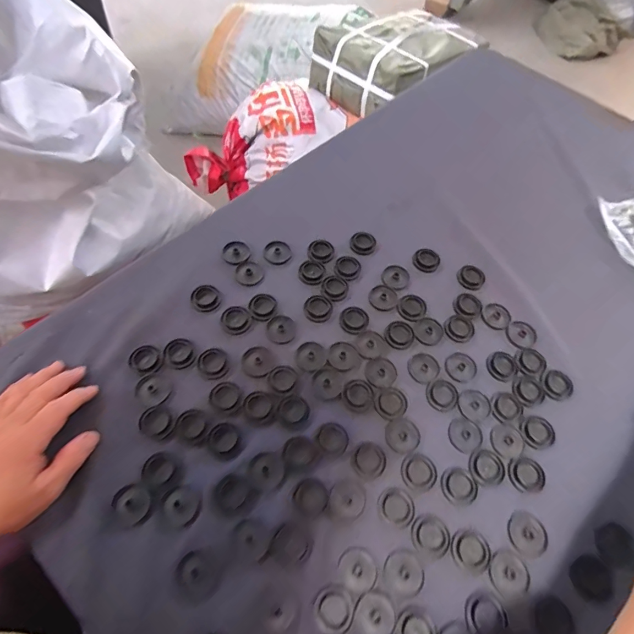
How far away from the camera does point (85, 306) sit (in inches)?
18.34

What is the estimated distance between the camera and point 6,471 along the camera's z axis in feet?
1.106

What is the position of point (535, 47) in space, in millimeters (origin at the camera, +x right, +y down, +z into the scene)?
(854, -1054, 1659)

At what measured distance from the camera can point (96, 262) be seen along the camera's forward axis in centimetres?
61.0

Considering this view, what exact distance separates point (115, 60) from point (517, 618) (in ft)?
2.367

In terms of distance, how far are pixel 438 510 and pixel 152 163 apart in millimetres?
664

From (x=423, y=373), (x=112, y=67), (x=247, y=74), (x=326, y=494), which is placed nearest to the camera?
(x=326, y=494)

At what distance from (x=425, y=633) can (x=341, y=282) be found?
34.0cm

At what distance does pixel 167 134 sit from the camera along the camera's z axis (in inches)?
50.99

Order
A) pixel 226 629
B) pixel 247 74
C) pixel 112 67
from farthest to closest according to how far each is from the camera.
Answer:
pixel 247 74
pixel 112 67
pixel 226 629

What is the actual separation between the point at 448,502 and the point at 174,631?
249 mm

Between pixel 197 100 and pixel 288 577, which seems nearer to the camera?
pixel 288 577

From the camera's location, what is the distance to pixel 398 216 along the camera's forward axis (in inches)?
22.49

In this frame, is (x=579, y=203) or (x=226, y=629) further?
(x=579, y=203)

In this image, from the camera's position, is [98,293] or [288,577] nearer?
[288,577]

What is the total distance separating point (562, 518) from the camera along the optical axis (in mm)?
387

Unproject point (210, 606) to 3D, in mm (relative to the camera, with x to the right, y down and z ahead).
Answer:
(-85, 230, 337)

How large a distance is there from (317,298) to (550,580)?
1.112ft

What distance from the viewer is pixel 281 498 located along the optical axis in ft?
1.250

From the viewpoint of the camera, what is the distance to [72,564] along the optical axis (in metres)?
0.342

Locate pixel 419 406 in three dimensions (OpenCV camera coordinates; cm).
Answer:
(10.4, 9.1, 43.3)

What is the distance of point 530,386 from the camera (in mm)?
453

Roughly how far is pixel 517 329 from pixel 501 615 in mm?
279
